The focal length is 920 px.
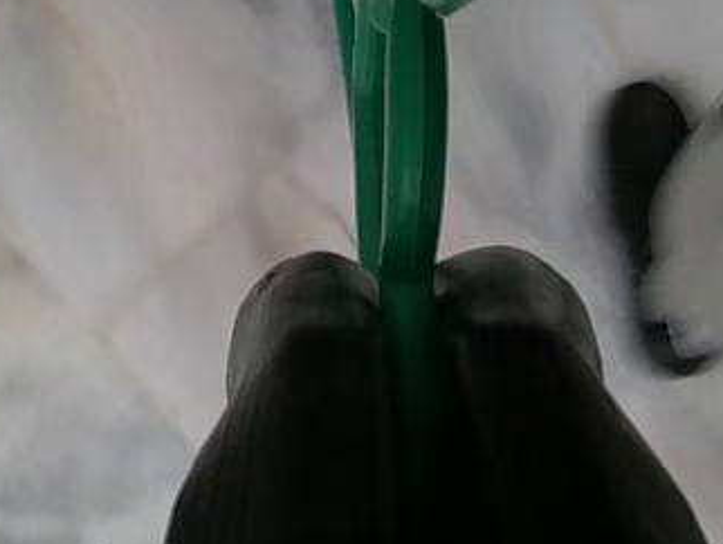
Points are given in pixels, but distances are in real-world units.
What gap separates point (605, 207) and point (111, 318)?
0.37 meters

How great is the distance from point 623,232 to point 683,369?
10.4cm

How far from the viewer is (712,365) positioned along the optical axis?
61.8 cm

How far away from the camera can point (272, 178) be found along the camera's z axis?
641 millimetres

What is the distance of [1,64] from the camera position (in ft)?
2.16

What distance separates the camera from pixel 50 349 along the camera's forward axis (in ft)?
2.30

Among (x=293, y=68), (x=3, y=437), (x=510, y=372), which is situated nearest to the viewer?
(x=510, y=372)

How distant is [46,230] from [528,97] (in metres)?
0.37

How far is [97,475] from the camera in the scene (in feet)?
2.36

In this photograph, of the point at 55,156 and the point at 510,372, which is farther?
the point at 55,156

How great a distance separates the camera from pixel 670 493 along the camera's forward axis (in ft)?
0.22

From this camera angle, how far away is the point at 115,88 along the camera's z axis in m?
0.65

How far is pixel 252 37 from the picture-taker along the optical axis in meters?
0.62

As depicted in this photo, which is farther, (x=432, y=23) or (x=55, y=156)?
(x=55, y=156)

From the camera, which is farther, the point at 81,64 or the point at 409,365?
the point at 81,64

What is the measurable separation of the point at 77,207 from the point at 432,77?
629 mm

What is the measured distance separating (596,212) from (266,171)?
0.23 m

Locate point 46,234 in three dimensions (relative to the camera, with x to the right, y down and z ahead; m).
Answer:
(-0.241, -0.029, 0.681)

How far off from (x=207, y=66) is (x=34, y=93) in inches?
5.41

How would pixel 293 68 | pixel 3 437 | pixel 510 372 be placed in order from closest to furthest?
pixel 510 372 → pixel 293 68 → pixel 3 437

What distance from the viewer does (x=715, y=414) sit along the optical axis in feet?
2.06

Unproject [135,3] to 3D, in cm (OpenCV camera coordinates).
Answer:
(-16.1, -19.2, 63.1)

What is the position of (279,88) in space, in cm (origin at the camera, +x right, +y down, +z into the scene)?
(-5.8, -12.9, 62.7)
